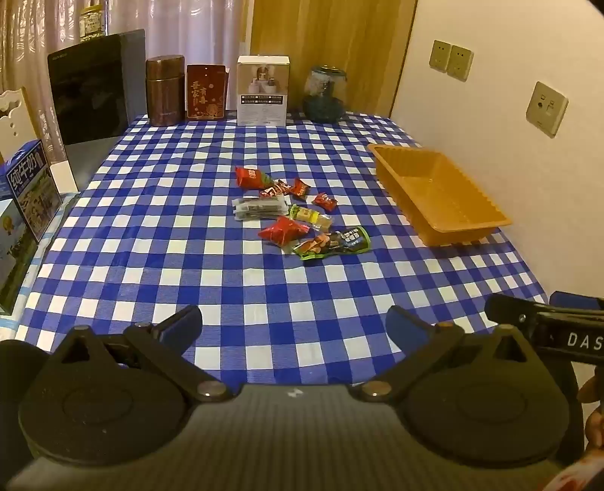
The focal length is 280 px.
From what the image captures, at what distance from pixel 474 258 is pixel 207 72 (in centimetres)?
75.4

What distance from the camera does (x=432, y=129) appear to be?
712 millimetres

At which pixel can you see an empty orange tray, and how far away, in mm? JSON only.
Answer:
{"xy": [440, 195], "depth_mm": 573}

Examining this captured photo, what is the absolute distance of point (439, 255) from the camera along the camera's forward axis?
430 mm

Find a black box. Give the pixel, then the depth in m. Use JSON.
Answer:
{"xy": [94, 86], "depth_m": 0.682}

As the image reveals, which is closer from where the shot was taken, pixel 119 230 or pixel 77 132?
pixel 119 230

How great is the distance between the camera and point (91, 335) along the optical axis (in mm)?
73

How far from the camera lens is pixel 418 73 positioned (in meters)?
0.724

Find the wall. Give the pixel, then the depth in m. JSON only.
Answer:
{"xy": [509, 113], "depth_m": 0.435}

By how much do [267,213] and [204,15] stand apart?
1447 mm

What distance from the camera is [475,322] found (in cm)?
33.3

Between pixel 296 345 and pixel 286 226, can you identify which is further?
pixel 286 226

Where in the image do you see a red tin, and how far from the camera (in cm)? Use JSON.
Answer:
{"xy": [205, 92], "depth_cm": 66.6}

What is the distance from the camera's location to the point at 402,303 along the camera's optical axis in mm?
352

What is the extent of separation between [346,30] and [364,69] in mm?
149

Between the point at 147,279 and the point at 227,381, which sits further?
the point at 147,279

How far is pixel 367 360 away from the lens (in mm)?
290

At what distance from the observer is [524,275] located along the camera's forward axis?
1.342ft

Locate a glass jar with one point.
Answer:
(324,94)

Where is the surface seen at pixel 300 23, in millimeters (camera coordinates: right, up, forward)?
(19, 630, 649)

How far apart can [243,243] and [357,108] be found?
725 millimetres

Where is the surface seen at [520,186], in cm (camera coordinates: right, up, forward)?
(47.6, 11.0, 44.4)

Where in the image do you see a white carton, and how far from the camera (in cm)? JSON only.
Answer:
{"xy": [262, 91], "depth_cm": 66.1}
